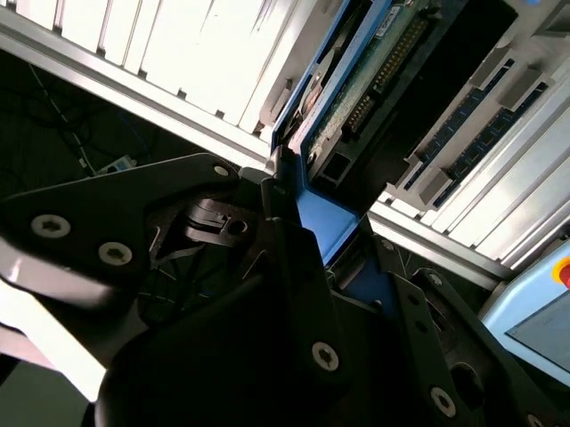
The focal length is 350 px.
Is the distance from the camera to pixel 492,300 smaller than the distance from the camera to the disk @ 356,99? no
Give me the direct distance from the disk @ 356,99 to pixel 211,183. ~57 mm
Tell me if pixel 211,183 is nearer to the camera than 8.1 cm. no
